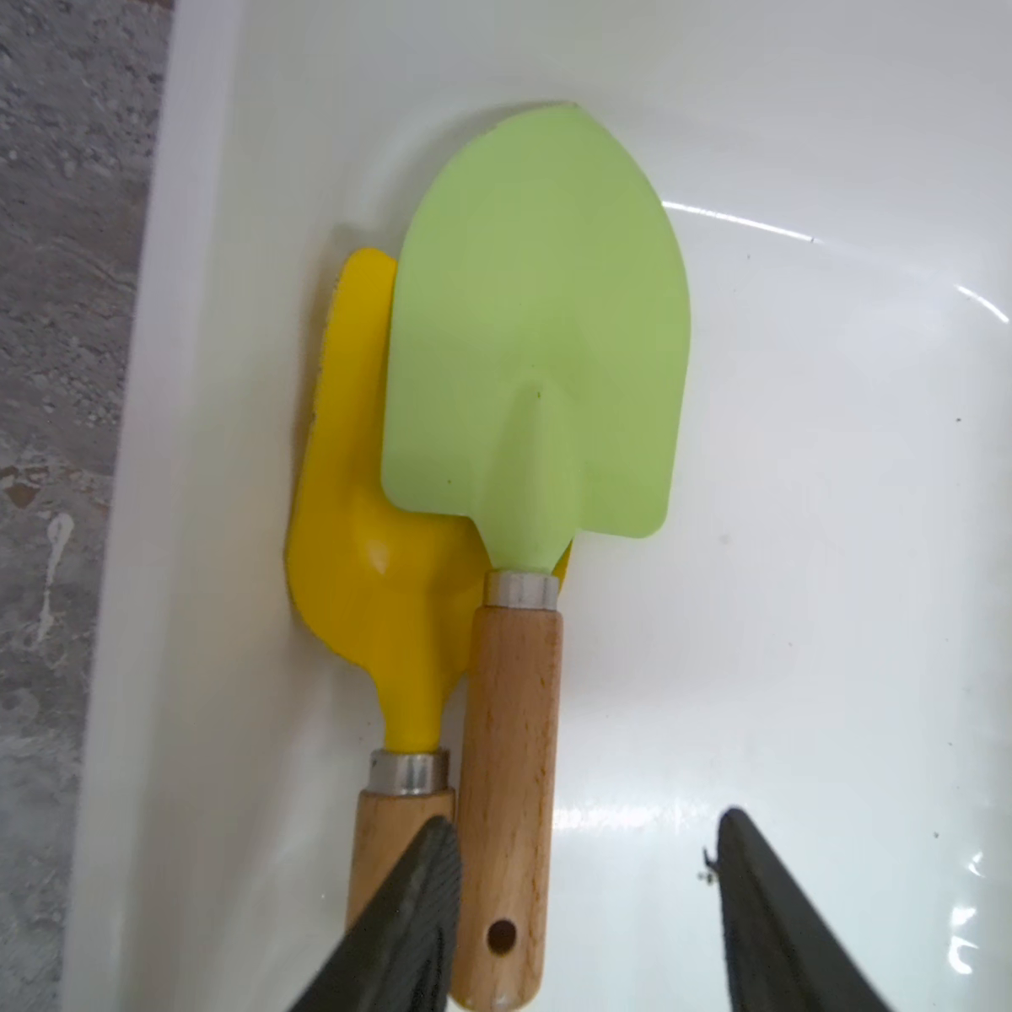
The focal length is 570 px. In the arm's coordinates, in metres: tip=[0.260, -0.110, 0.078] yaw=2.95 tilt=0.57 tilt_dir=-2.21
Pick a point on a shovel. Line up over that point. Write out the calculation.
Shovel: pixel (543, 318)
Going straight down, the gripper lands at: (548, 761)
Offset right in the picture ≈ -0.002 m
Offset up in the picture ≈ 0.092 m
Picture right, in the arm's axes = (cos(yaw), sin(yaw)) = (cos(2.95), sin(2.95)) = (-0.982, 0.190)
Picture up, in the arm's axes = (-sin(yaw), cos(yaw)) = (-0.190, -0.982)
Move = offset right * picture right + offset up * picture up = -0.002 * (-0.982, 0.190) + 0.092 * (-0.190, -0.982) = (-0.016, -0.091) m
Target = tip + move = (0.260, -0.110) + (-0.016, -0.091) = (0.244, -0.201) m
Distance to move = sqrt((-0.016)^2 + (-0.091)^2) = 0.092 m
Lined up to begin with (within 0.02 m)? 0.092 >= 0.02, so no
